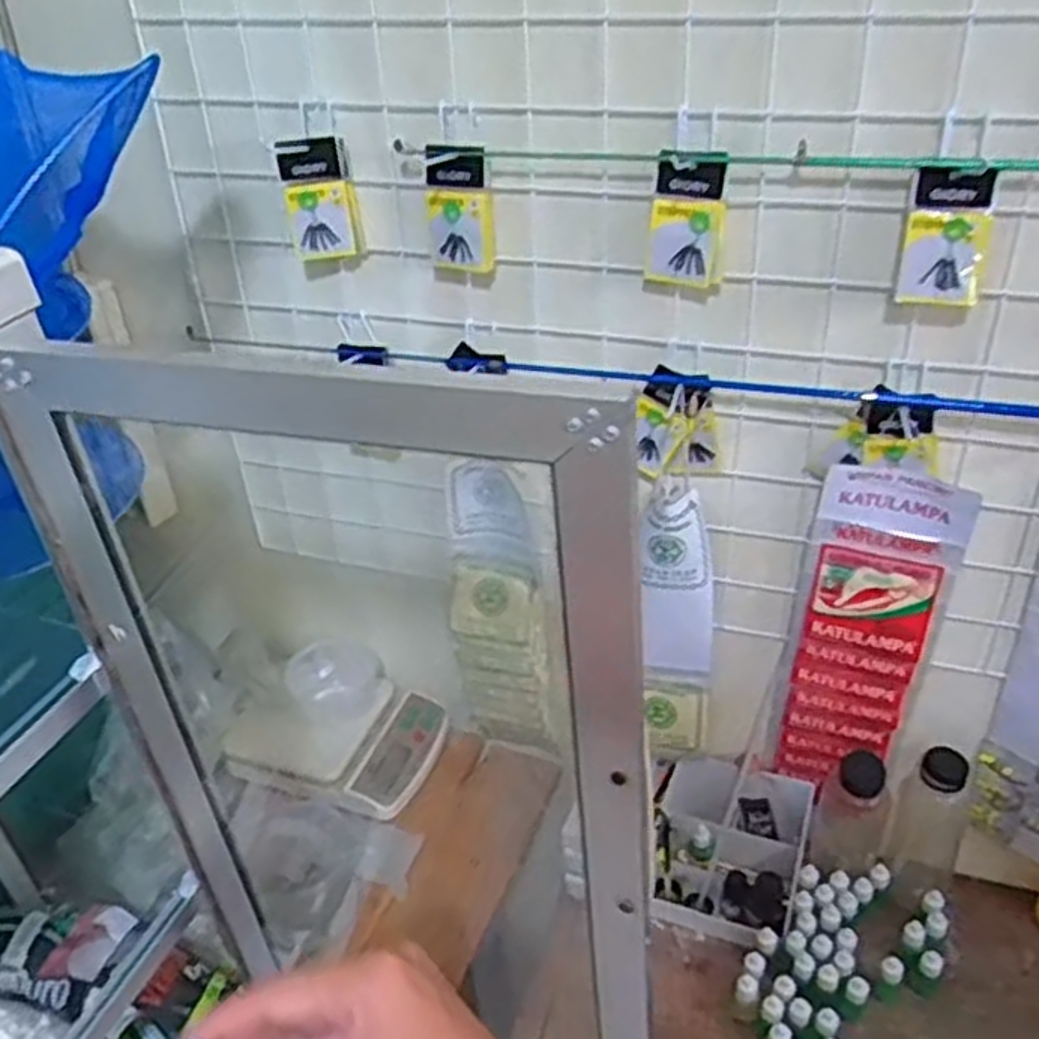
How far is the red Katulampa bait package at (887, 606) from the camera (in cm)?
87.6
